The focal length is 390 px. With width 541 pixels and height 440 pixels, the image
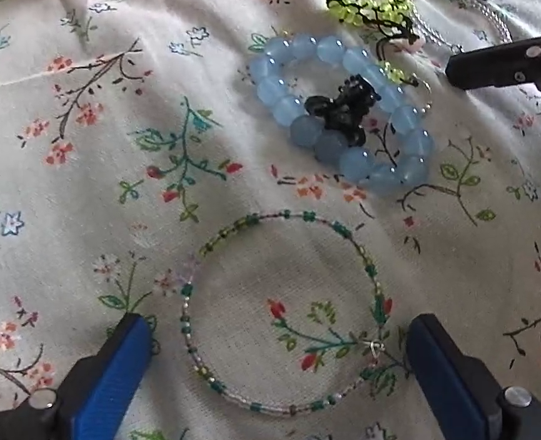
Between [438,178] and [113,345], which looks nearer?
[113,345]

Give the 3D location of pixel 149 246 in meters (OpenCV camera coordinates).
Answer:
(-0.037, 0.008, 0.115)

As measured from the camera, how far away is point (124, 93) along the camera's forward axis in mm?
133

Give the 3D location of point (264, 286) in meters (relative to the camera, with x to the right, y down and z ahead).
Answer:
(-0.002, 0.020, 0.112)

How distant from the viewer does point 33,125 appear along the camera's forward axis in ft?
0.415

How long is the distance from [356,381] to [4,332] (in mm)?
114

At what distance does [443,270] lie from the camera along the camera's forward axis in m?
0.119

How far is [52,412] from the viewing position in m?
0.062

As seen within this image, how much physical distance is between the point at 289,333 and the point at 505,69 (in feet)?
0.432

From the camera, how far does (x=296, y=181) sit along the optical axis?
12.6 cm

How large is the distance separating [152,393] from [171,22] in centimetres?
14.6

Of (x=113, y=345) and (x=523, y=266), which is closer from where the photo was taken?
(x=113, y=345)

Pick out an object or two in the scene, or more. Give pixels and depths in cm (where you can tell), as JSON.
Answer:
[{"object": "black charm", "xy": [344, 107], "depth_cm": 12.9}, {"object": "thin green seed-bead bracelet", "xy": [361, 253]}, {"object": "blue bead bracelet", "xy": [344, 57]}]

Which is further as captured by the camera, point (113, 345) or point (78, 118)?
point (78, 118)

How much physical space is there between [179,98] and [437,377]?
0.123 metres

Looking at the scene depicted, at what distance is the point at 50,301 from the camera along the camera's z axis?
10.7 cm

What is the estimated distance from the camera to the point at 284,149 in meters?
0.131

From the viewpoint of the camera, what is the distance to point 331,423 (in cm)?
9.9
